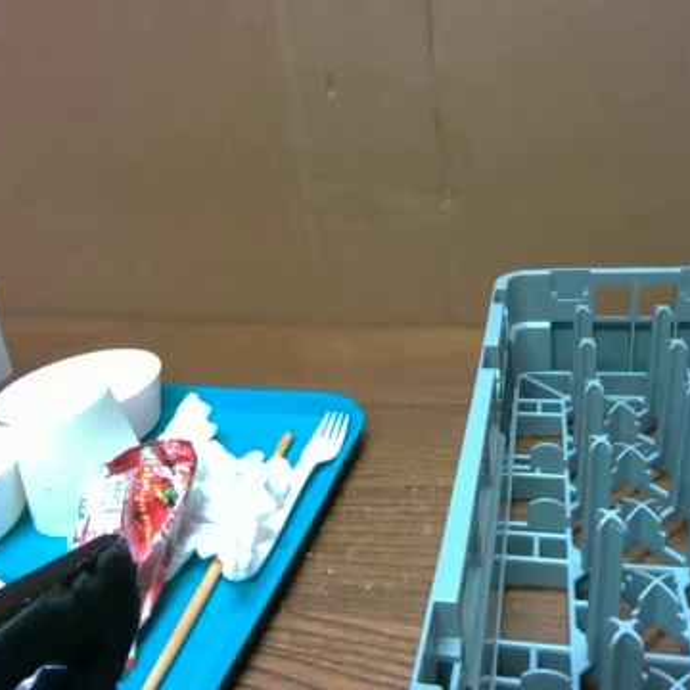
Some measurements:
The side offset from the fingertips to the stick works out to 122 mm to the left.
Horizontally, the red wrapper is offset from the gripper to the left.
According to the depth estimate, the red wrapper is 349 mm from the camera.
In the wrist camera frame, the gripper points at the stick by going down.
